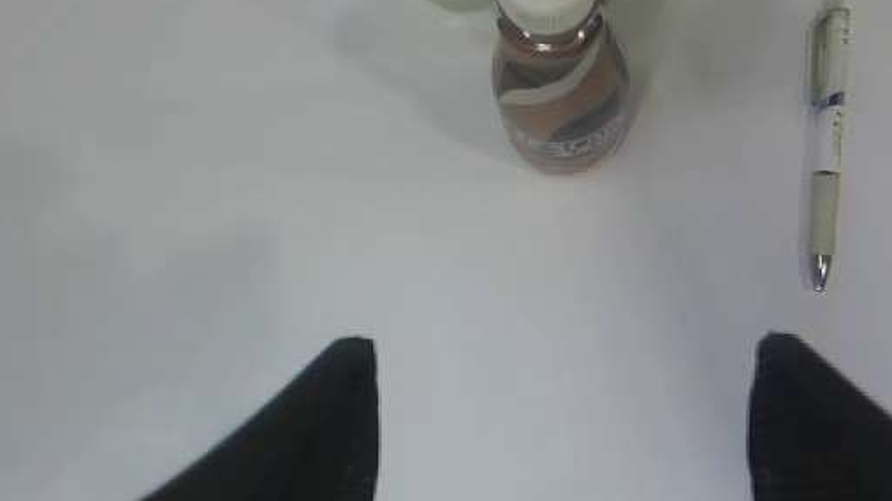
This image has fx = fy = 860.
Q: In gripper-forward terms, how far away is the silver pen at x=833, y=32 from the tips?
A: 31.6cm
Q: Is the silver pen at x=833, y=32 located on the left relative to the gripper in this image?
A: no
